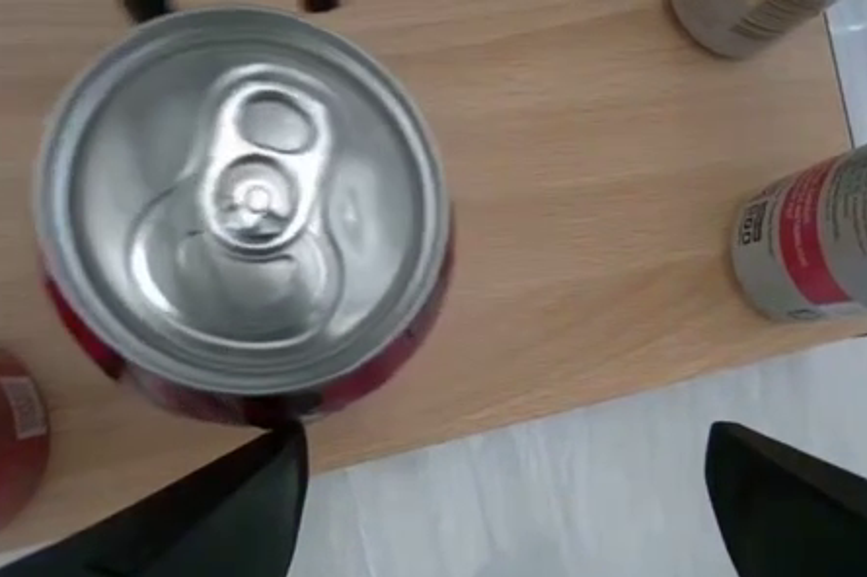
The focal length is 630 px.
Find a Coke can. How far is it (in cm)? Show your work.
Position in the image: (244, 203)
Opposite edges: (40, 235), (447, 198)
Apparent span = sqrt((447 - 40)**2 + (235 - 198)**2) = 409 px
True span ~ 5.5 cm
Depth = focal length * true span / apparent span = 630 * 5.5 / 409 = 8.5 cm
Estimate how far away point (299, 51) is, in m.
0.089
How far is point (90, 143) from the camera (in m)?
0.083
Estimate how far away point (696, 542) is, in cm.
28.9
